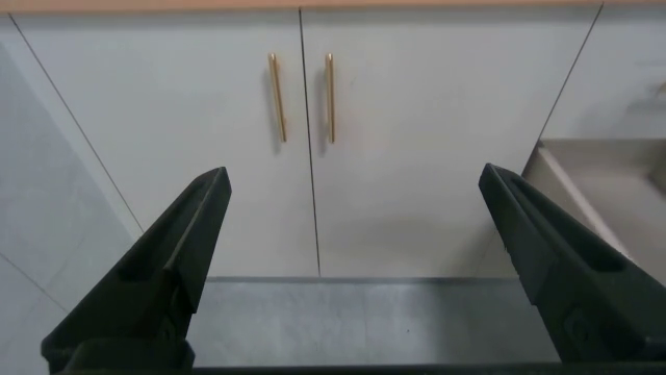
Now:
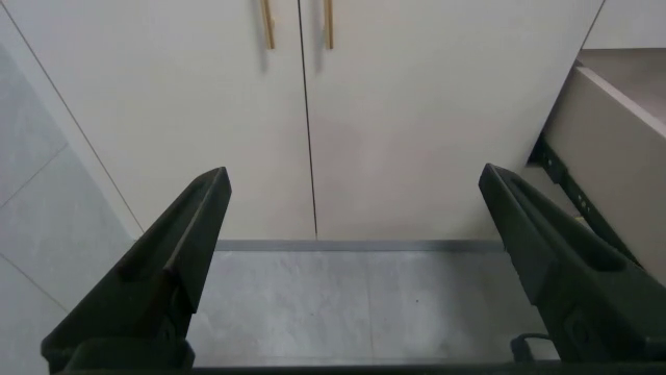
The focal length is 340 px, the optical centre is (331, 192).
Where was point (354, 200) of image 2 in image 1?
[352, 247]
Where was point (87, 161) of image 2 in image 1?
[122, 216]
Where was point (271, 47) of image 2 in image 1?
[283, 139]
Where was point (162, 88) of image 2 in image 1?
[190, 163]
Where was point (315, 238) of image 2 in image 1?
[318, 274]
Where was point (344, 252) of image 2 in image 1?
[344, 284]
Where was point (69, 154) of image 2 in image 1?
[107, 212]
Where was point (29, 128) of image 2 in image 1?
[78, 196]
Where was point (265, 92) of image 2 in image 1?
[277, 167]
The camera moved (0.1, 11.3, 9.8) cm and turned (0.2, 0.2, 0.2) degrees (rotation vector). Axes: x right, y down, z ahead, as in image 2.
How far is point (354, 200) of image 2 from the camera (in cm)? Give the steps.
Same point in image 1: (352, 247)
Lens distortion: small
Without the rotation = (352, 247) rotated by (-0.2, -0.2, -0.2) degrees = (351, 248)
Disparity in y = 248 - 200 = 48 px
Pixels from centre = 248 - 192 = 56 px
Depth = (focal length × move down - pixels from centre × move ahead) / disparity = (340 × 11.3 - 56 × 9.8) / 48 = (3842 - 548.8) / 48 = 3293.2 / 48 = 68.6 cm
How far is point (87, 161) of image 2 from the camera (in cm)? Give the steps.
Same point in image 1: (122, 216)
Lens distortion: small
Without the rotation = (122, 216) rotated by (-0.2, -0.2, -0.2) degrees = (120, 218)
Disparity in y = 218 - 161 = 57 px
Pixels from centre = 218 - 192 = 26 px
Depth = (focal length × move down - pixels from centre × move ahead) / disparity = (340 × 11.3 - 26 × 9.8) / 57 = (3842 - 254.8) / 57 = 3587.2 / 57 = 62.9 cm
